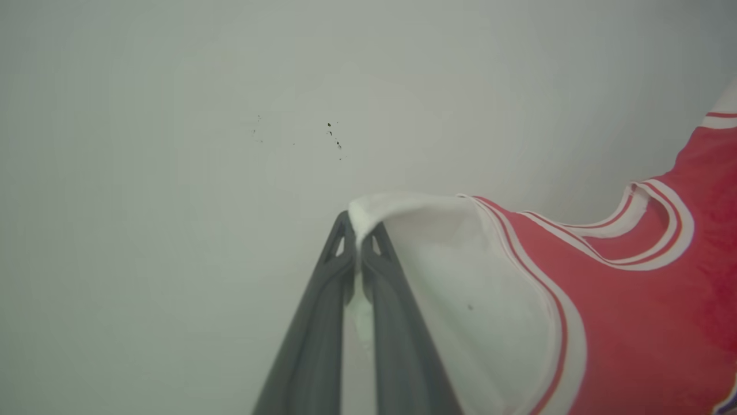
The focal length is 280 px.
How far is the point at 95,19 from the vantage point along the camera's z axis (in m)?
0.307
